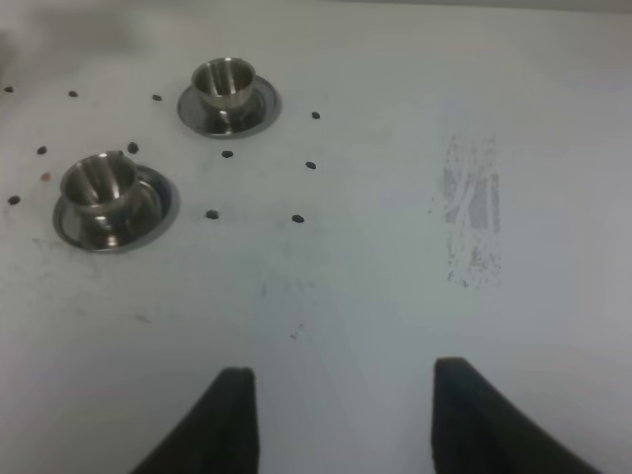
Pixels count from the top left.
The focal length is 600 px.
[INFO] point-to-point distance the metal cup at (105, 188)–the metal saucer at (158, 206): 4.2 centimeters
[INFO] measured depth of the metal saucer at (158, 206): 48.4 centimeters
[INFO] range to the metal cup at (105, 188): 47.3 centimeters
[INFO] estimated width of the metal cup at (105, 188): 5.4 centimeters
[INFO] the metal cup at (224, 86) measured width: 5.7 centimeters
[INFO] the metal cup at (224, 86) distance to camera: 56.0 centimeters
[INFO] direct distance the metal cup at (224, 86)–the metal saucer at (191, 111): 3.9 centimeters
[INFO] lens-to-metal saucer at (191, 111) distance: 56.0 centimeters
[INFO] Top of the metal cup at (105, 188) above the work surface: 4.2 centimeters
